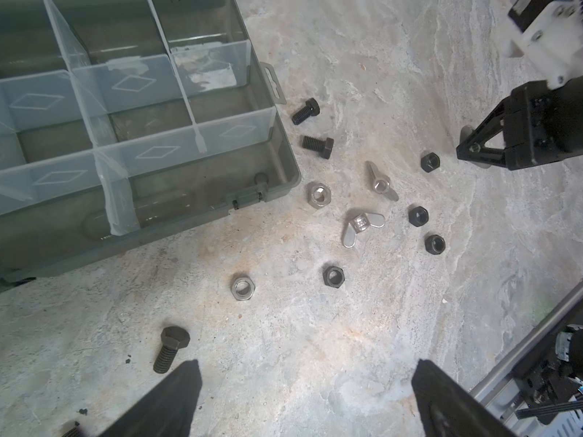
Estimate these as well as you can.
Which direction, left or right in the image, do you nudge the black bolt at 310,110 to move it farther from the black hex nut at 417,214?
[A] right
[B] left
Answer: [B]
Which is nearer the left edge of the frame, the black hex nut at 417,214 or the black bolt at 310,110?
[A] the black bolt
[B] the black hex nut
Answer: [A]
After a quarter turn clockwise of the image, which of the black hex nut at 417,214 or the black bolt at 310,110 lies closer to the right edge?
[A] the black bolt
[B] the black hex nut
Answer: [A]
